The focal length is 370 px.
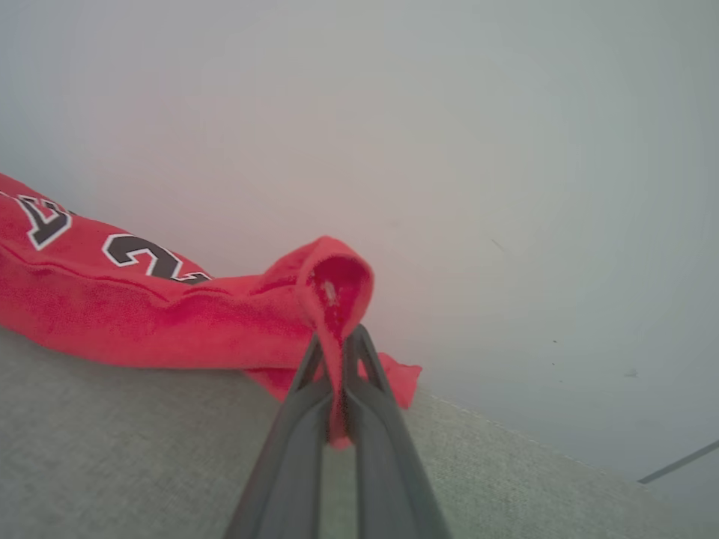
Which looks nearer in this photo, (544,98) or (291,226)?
(544,98)

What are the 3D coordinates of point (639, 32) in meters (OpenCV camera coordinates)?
(0.144, -0.122, 0.193)

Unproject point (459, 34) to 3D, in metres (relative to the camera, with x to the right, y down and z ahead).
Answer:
(0.055, -0.131, 0.207)

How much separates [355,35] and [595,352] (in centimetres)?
30.2

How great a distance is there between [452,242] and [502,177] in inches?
2.28

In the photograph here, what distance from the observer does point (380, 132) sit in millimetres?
248

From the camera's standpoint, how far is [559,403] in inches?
14.08

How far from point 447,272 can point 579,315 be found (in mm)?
106

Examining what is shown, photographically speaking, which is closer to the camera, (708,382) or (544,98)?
(544,98)

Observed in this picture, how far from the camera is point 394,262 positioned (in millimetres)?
305

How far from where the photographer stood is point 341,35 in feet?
0.722

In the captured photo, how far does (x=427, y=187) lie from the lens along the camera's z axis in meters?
0.263

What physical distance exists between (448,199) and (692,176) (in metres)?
0.140

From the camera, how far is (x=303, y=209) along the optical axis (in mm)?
295

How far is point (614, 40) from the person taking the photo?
7.67 inches

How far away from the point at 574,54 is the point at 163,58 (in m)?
0.262

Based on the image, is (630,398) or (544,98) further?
(630,398)

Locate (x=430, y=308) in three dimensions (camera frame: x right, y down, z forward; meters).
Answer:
(0.060, 0.034, 0.323)

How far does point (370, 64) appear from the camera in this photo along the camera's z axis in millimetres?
226

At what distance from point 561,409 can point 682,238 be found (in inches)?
7.61

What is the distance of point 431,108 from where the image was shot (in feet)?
0.765
